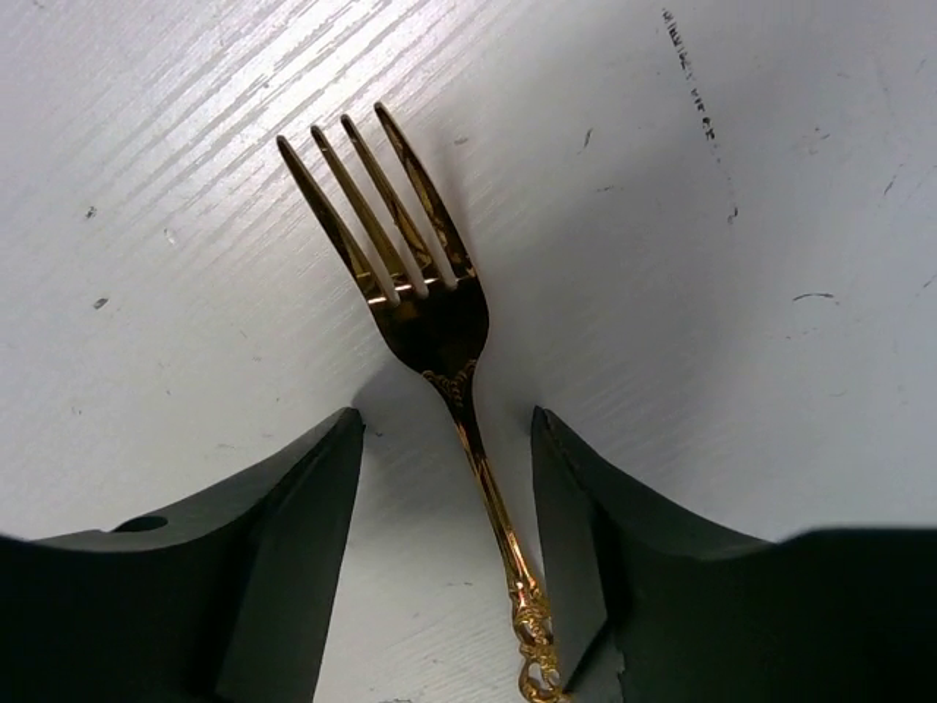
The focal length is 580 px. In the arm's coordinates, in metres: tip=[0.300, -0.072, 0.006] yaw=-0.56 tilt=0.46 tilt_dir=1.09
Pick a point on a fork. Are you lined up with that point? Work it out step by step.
Fork: at (434, 328)
Where the gripper would land: (444, 424)
Error right in the image ≈ -0.002 m
Error up in the image ≈ 0.028 m
Image right, in the arm's axes = (cos(yaw), sin(yaw)) = (cos(-0.56), sin(-0.56)) = (0.847, -0.531)
Image up, in the arm's axes = (-sin(yaw), cos(yaw)) = (0.531, 0.847)
Move = error right × image right + error up × image up = -0.002 × (0.847, -0.531) + 0.028 × (0.531, 0.847) = (0.013, 0.025) m
Goal = tip + move = (0.300, -0.072) + (0.013, 0.025) = (0.313, -0.047) m
Length of the move = √(0.013² + 0.025²) = 0.028 m
Lined up (within 0.02 m)? 0.028 ≥ 0.02, so no
